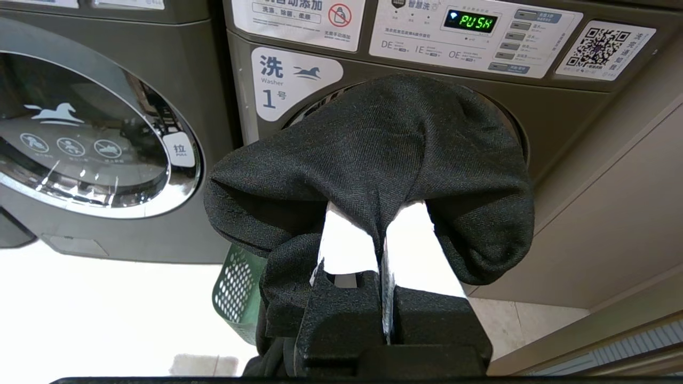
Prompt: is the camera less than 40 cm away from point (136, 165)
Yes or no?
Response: No.

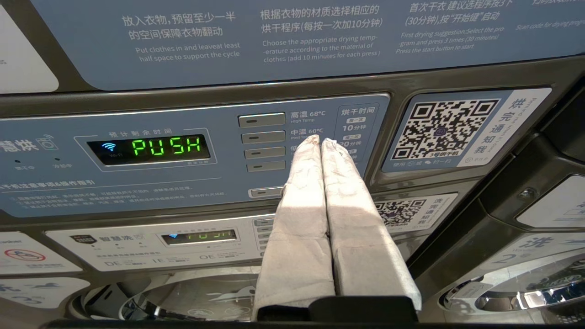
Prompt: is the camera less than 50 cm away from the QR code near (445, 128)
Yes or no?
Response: Yes.

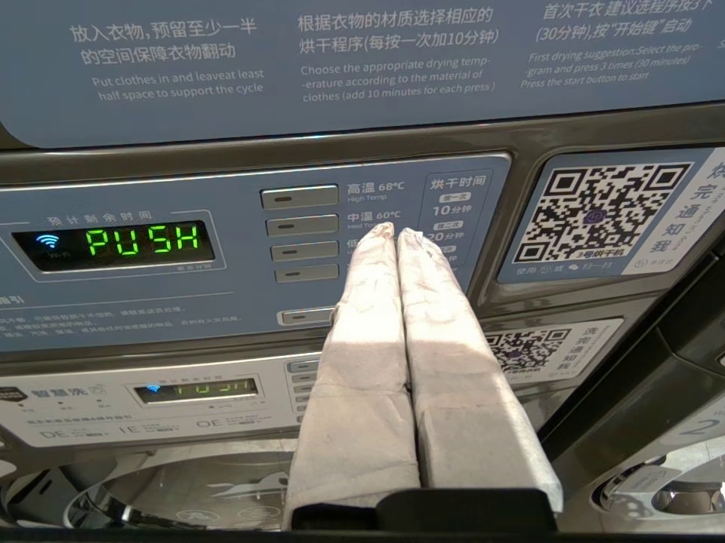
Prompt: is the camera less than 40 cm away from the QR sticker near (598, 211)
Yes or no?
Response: Yes.

